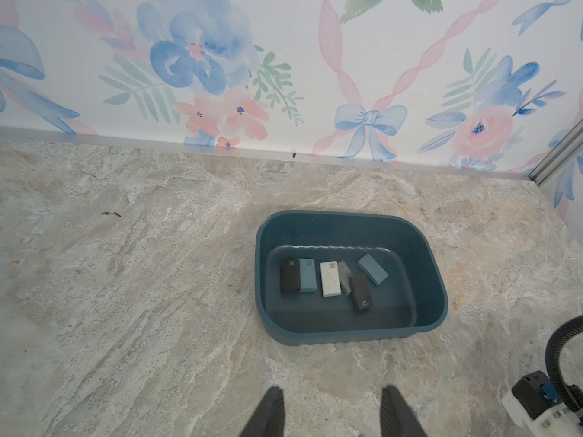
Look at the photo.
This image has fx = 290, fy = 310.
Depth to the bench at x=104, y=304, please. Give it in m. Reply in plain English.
The bench at x=104, y=304 sits about 0.36 m away.
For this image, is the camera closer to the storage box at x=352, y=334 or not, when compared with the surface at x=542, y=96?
Yes.
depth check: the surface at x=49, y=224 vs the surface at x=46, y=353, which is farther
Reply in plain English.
The surface at x=49, y=224 is further away.
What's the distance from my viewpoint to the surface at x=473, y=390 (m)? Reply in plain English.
That's 0.34 m.
